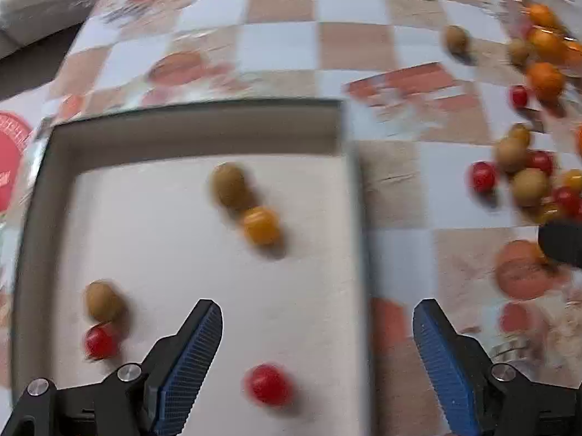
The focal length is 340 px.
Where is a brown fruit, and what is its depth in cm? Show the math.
Location: (230, 189)
Edge pixels: (223, 163), (235, 208)
Size in the image = √((235 - 223)² + (208 - 163)²) = 47 px
Actual size ≈ 2.6 cm
Distance from the camera = focal length × actual size / size in the image = 340 × 2.6 / 47 = 18.8 cm
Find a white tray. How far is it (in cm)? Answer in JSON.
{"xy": [123, 208], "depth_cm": 19.5}
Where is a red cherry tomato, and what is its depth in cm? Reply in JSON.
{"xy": [267, 385], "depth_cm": 14.7}
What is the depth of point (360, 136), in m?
0.221
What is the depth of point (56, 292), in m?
0.173
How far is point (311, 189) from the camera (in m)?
0.205
